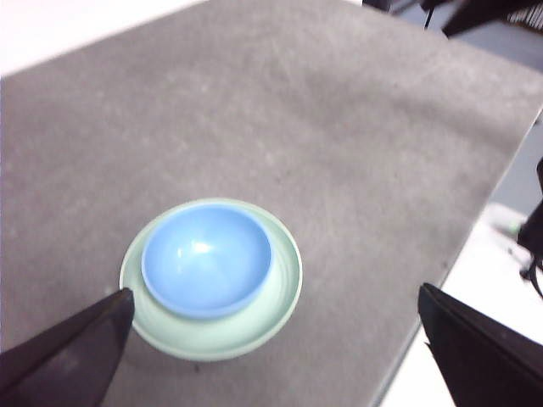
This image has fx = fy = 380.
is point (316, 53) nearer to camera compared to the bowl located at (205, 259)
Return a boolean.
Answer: false
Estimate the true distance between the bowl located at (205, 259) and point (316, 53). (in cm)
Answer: ~56.1 cm
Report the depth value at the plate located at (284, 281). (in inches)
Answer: ~17.4 in
